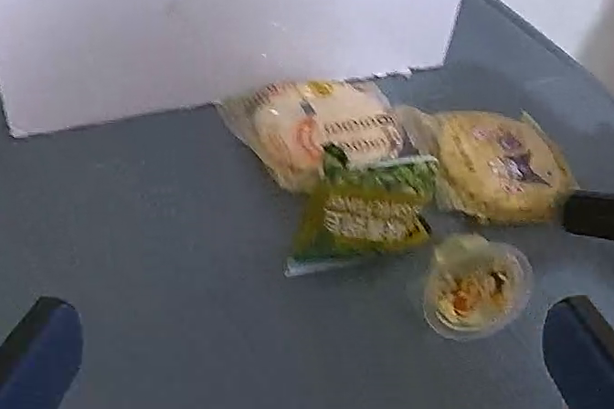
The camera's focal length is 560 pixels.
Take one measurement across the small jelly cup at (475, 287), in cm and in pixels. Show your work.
True size ≈ 4.4 cm
Edge pixels: (459, 338), (491, 241)
Apparent size = √((491 - 459)² + (338 - 241)²) = 102 px
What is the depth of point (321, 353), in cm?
21.2
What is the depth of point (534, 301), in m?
0.242
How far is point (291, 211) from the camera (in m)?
0.269
